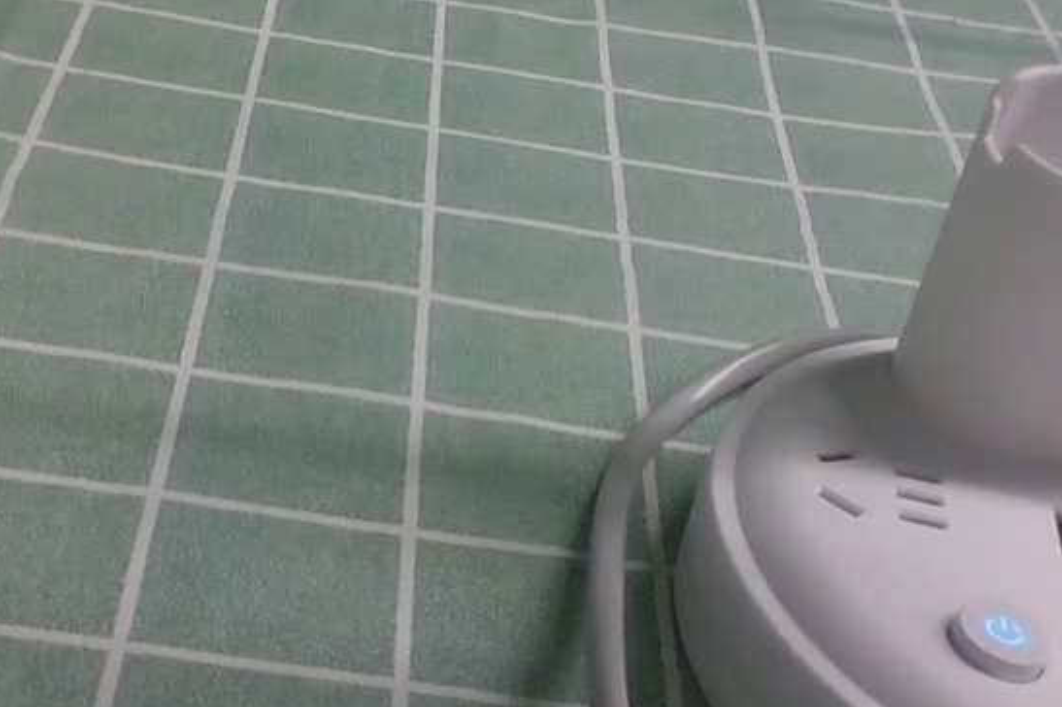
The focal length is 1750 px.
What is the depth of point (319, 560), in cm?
32.2
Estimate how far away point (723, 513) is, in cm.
30.6
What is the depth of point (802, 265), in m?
0.432
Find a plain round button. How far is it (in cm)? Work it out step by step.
Pixel: (998, 638)
Endpoints: (953, 618), (1045, 664)
Size in the image = √((1045 − 953)² + (664 − 618)²) = 103 px
Actual size ≈ 1.5 cm
Distance = focal length × actual size ÷ size in the image = 1750 × 1.5 ÷ 103 = 25.5 cm
